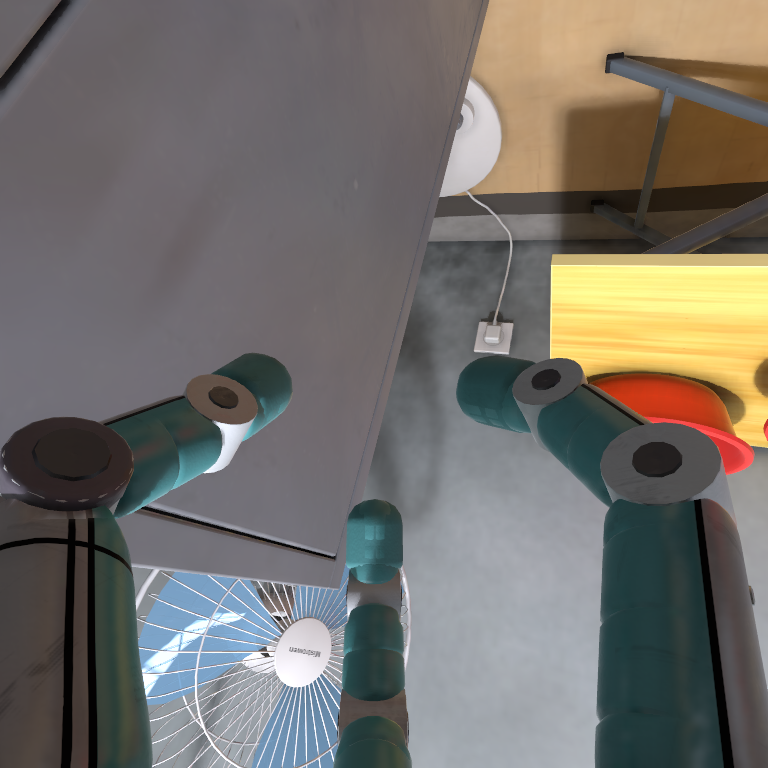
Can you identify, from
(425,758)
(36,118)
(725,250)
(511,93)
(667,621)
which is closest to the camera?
(667,621)

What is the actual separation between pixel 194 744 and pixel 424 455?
74.0cm

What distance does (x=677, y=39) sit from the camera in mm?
754

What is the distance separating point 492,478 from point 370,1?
2.792 ft

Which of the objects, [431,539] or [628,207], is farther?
[628,207]

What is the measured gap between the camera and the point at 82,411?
18.3 cm

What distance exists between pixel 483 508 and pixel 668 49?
87.2cm

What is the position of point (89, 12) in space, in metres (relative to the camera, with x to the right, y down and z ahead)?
(-0.106, -0.134, 0.171)

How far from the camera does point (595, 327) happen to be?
65.8 cm

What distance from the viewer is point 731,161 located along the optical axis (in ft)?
3.005

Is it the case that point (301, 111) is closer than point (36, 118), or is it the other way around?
point (36, 118)

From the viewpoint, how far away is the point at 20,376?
16.1 cm

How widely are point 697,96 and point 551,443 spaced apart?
2.928ft

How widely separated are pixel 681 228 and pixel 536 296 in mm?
349

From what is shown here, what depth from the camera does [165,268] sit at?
0.698 ft

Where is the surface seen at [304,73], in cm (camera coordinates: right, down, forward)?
(-5.0, -19.4, 29.7)

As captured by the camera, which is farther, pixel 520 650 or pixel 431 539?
pixel 431 539

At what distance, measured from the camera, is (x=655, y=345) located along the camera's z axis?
663mm

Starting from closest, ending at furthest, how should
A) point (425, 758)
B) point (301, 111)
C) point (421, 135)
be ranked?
1. point (301, 111)
2. point (421, 135)
3. point (425, 758)

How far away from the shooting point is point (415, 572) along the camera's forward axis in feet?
3.215

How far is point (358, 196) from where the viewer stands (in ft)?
1.254

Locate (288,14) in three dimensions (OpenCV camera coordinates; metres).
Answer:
(-0.056, -0.215, 0.276)

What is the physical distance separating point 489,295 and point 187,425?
1.193 meters
